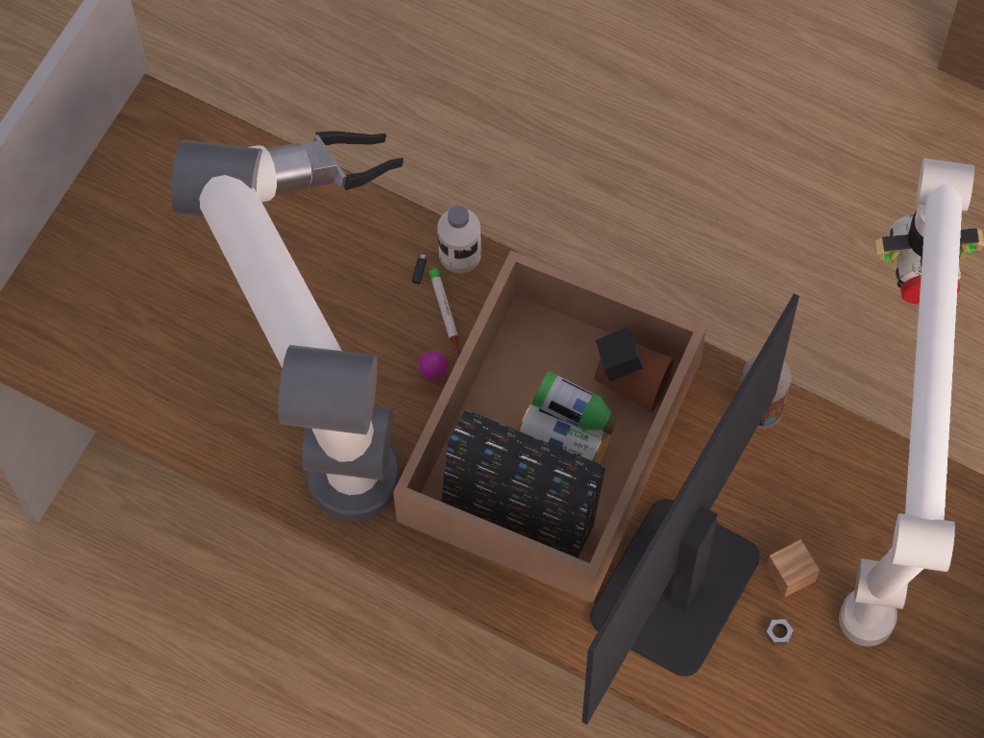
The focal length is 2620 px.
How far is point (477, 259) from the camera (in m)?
3.824
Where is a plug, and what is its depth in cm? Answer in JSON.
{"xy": [419, 269], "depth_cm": 383.1}
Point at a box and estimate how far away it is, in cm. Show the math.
Location: (619, 354)
Opposite edges: (601, 361), (636, 347)
Size in pixels = √((636 − 601)² + (361 − 347)²) = 38 px
True size ≈ 5.2 cm
Depth = focal length × true size ÷ size in pixels = 2620 × 5.2 ÷ 38 = 358.5 cm
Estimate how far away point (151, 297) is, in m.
3.826
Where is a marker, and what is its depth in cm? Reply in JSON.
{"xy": [444, 307], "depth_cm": 380.0}
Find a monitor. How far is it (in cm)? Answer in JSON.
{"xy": [680, 554], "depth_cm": 342.7}
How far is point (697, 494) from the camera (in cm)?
331.2
